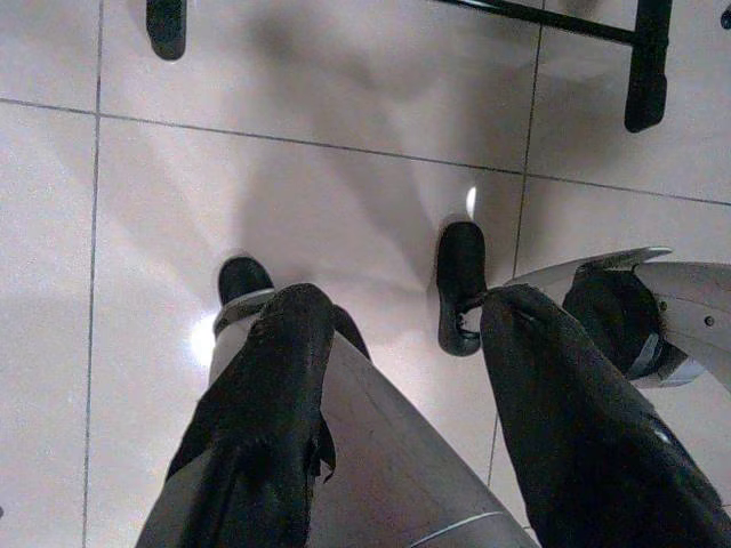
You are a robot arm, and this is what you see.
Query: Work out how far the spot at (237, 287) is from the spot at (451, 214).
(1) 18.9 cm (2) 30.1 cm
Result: 2
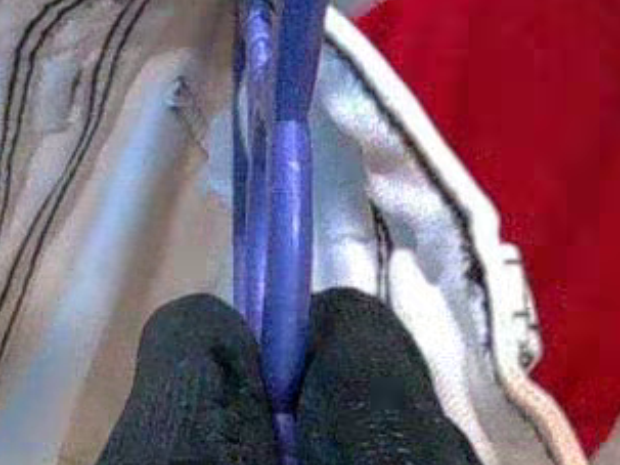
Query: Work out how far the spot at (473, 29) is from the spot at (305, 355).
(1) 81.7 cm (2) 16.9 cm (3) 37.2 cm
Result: 3
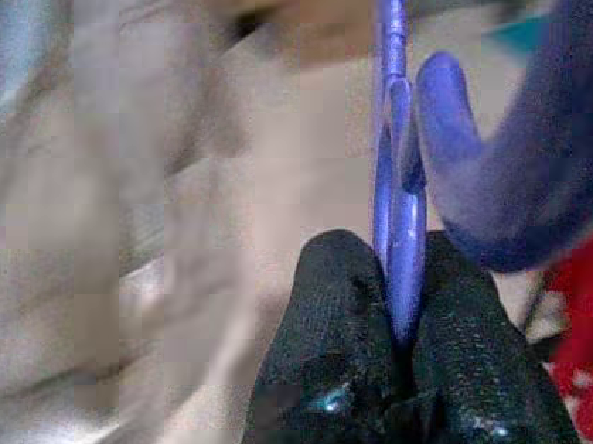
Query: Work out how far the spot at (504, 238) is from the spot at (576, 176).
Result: 1.0 cm
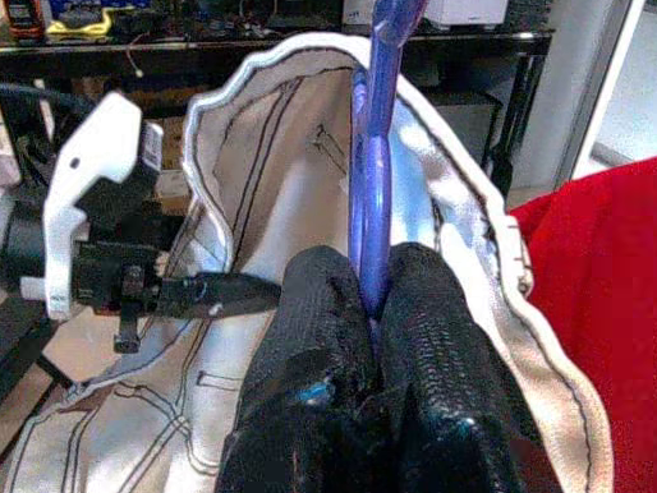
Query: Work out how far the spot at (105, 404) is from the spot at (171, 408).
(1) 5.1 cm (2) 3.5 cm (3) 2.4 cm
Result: 2
